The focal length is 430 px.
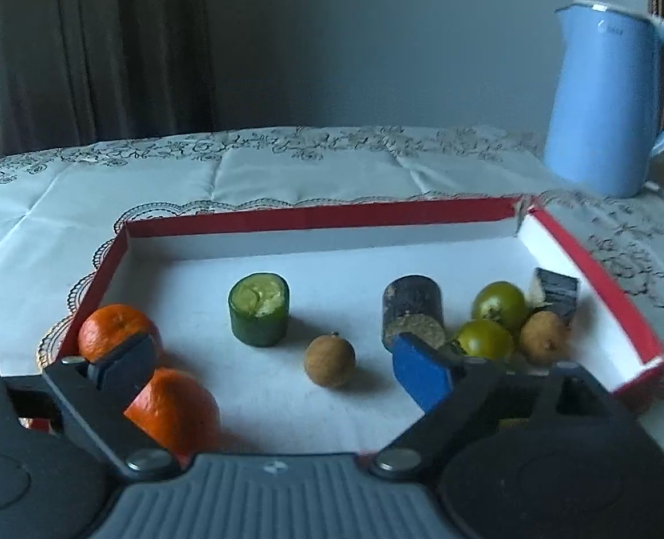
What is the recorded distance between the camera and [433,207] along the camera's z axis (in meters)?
0.311

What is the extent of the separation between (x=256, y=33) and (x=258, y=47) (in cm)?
4.3

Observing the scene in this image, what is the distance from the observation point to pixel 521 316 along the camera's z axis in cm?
22.2

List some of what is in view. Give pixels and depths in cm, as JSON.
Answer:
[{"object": "small brown longan", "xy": [329, 360], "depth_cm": 19.5}, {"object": "red tray", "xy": [315, 217], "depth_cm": 29.9}]

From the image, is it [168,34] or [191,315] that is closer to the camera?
[191,315]

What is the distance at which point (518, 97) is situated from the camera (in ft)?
3.258

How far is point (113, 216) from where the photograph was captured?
0.351 metres

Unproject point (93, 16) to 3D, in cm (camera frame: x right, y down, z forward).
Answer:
(-49.2, -53.4, 67.9)

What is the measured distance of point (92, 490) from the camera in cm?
5.0

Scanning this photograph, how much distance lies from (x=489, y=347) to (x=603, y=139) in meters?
0.375

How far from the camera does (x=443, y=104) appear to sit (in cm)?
105.7

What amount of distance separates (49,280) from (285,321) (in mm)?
189

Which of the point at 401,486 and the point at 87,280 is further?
the point at 87,280

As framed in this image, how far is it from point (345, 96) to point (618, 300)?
3.340ft

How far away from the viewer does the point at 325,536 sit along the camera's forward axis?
49mm

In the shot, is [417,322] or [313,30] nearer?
[417,322]

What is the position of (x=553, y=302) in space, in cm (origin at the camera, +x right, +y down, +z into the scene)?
(13.0, 2.1, 22.5)

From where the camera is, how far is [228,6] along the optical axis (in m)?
1.022
